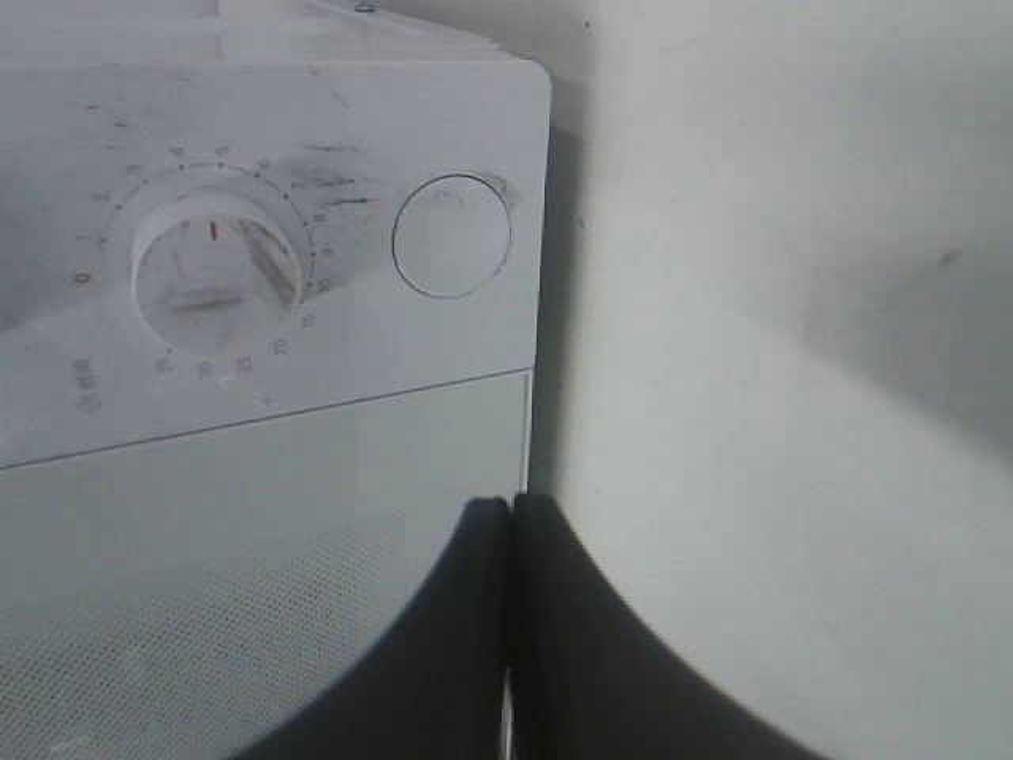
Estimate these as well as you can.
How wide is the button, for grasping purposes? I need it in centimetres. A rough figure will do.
4
